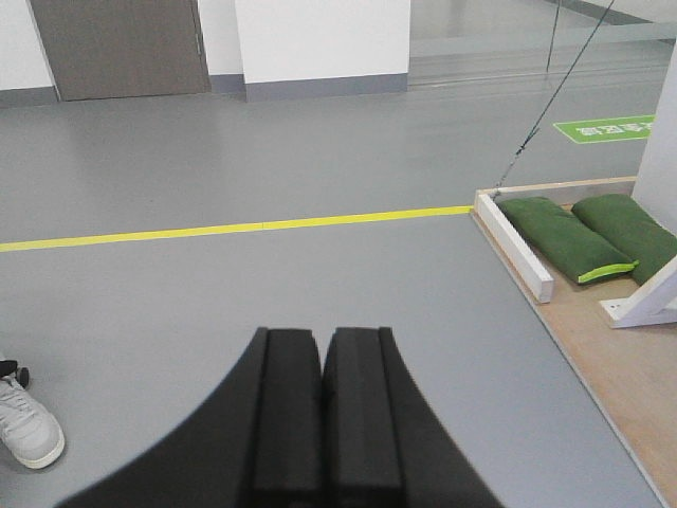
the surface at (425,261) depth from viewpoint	5.4 ft
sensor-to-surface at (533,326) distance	4.5 ft
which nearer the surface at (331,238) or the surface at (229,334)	The surface at (229,334)
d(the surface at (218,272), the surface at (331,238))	1.3 ft
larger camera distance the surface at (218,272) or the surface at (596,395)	The surface at (218,272)
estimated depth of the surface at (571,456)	3.5 ft
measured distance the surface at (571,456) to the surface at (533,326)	1.3 ft
